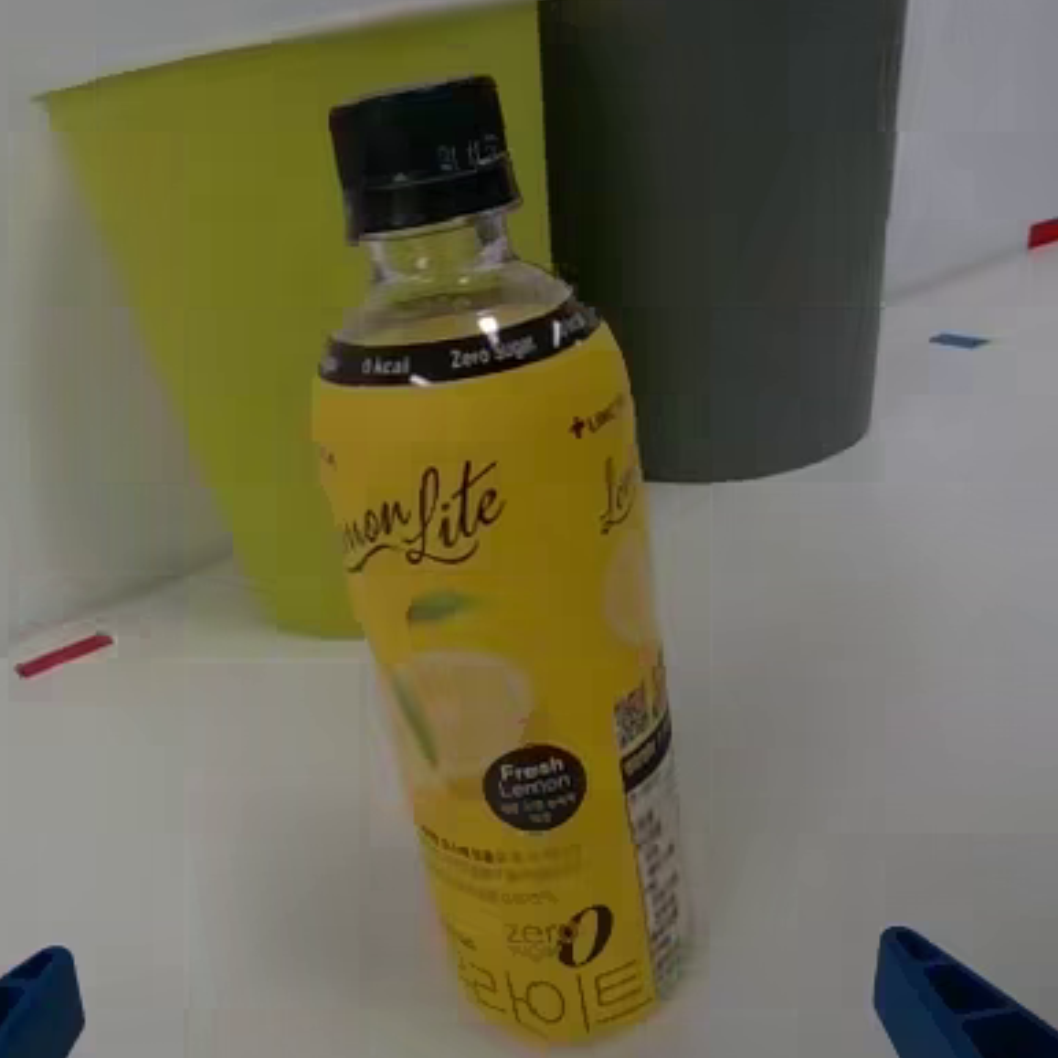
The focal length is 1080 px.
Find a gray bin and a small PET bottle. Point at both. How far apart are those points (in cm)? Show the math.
Gray bin: pixel (727, 193), depth ≈ 47.6 cm
Small PET bottle: pixel (508, 631), depth ≈ 20.2 cm
Offset across the image ≈ 22.7 cm
Depth offset = 47.6 - 20.2 = 27.4 cm
Distance = sqrt(offset across the image^2 + depth offset^2) = sqrt(22.7^2 + 27.4^2) = 35.6 cm
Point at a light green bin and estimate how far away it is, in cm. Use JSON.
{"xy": [289, 302], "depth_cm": 38.8}
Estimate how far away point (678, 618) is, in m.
0.440
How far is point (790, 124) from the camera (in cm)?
46.1
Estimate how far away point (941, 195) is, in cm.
77.9
